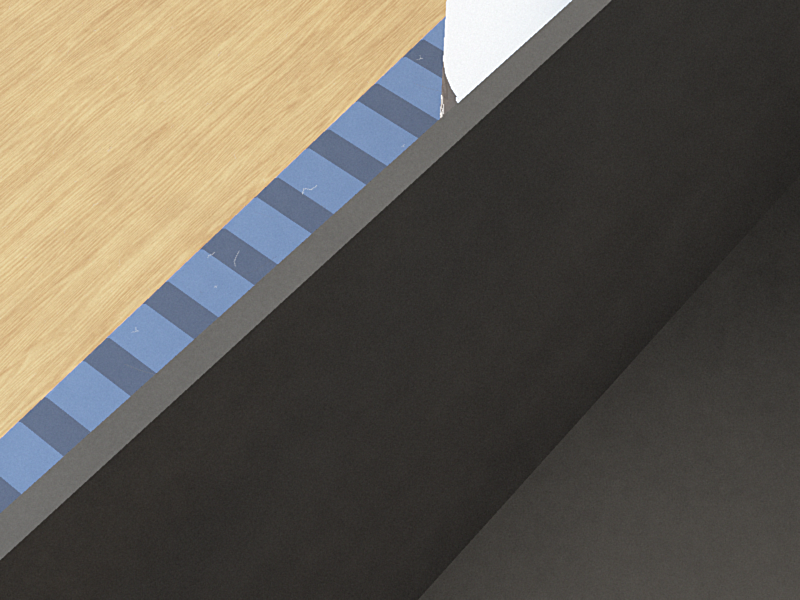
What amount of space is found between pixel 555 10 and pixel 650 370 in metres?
0.160

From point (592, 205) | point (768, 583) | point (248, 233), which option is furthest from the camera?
point (248, 233)

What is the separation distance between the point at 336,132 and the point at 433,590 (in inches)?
7.29

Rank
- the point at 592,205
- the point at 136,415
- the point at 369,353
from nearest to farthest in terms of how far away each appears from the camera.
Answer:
the point at 136,415, the point at 369,353, the point at 592,205

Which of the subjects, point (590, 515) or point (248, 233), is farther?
point (248, 233)

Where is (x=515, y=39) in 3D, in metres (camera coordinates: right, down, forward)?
(0.029, -0.065, 0.332)

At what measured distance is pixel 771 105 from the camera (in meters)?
0.385

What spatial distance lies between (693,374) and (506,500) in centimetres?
7.9

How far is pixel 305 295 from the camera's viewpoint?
0.681 feet

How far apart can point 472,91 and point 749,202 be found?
0.797ft

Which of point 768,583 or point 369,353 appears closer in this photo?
point 369,353

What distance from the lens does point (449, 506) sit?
364mm

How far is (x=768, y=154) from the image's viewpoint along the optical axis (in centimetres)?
42.2

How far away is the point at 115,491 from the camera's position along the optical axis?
0.195 meters

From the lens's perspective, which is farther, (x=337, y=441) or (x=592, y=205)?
(x=592, y=205)

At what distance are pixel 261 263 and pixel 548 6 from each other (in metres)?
0.181

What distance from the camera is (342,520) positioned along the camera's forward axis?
29.3cm

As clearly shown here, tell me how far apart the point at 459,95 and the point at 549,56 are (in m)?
0.134

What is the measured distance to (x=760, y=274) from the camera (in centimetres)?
46.5

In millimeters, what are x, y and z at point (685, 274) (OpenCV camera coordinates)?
(92, -8, 431)

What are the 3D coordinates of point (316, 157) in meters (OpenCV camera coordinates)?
(-0.031, -0.053, 0.498)

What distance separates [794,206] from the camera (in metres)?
0.481

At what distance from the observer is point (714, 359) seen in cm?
44.7
